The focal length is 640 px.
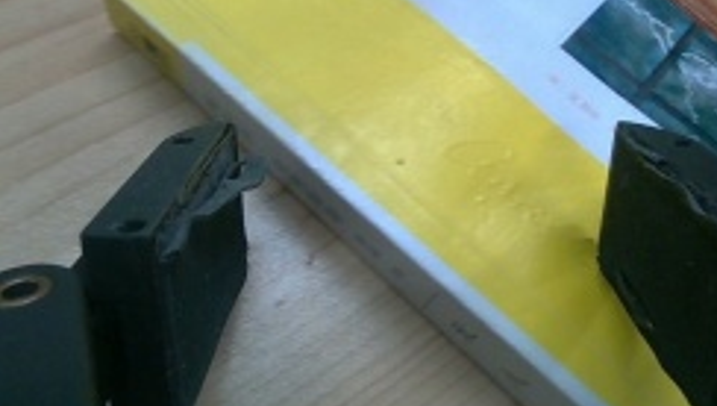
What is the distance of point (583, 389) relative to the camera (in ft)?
0.320

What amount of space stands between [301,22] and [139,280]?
2.55 inches

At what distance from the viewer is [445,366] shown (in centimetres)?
10.9

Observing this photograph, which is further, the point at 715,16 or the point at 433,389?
the point at 715,16

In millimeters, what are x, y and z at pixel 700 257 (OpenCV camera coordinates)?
(40, 6, 73)

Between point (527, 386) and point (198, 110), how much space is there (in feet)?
0.252

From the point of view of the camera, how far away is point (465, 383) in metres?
0.108

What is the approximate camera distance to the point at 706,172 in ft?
0.260

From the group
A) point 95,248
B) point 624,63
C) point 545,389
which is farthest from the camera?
point 624,63

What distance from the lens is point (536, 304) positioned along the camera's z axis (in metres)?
0.102

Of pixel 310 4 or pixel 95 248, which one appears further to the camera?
pixel 310 4

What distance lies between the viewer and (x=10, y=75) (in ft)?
0.386

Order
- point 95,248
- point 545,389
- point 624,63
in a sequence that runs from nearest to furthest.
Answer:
point 95,248 → point 545,389 → point 624,63

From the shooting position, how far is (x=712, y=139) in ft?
0.395

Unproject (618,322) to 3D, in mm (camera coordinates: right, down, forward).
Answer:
(42, 19, 102)

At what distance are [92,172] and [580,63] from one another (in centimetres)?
9.3

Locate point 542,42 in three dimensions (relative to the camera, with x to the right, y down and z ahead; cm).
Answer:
(3.6, -3.1, 12.3)

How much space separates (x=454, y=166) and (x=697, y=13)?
0.224 feet

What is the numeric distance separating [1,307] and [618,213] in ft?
0.257

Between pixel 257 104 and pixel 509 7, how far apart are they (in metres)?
0.055

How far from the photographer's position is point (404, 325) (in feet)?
0.364

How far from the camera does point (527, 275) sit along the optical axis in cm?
10.4

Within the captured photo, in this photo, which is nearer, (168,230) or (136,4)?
(168,230)
